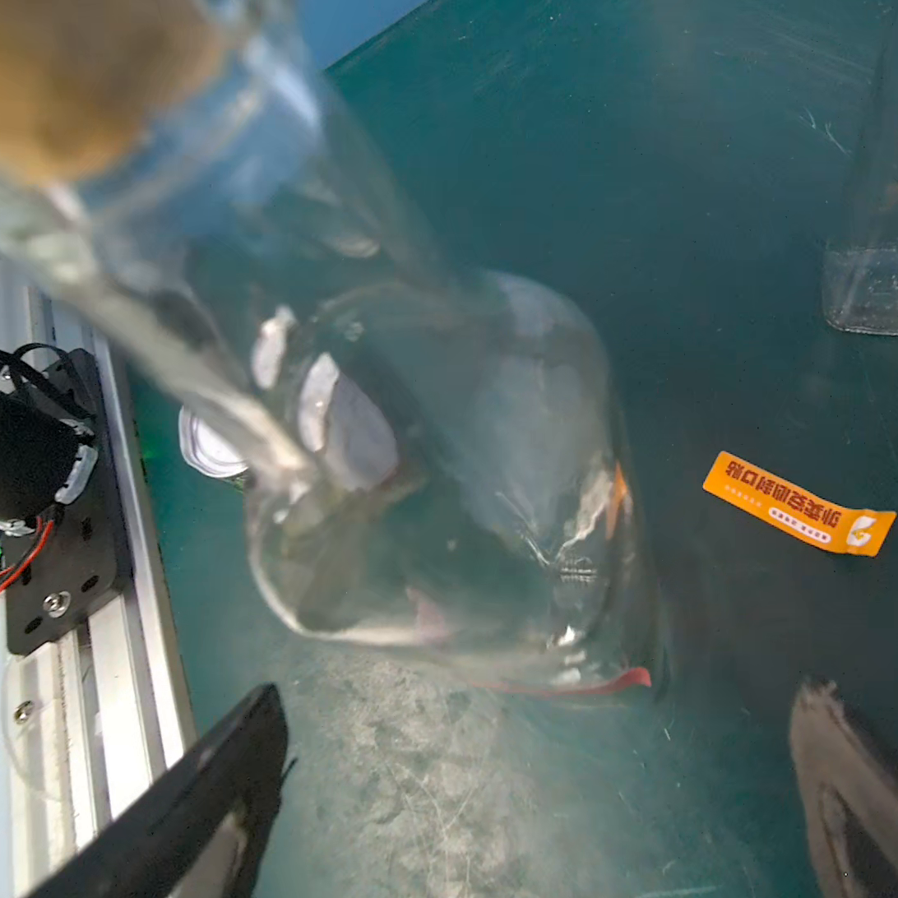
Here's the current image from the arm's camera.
[INFO] the yellow label at column 846, row 531 range from camera: 0.243m.
[INFO] the yellow label at column 846, row 531 side-to-side offset: 0.140m right.
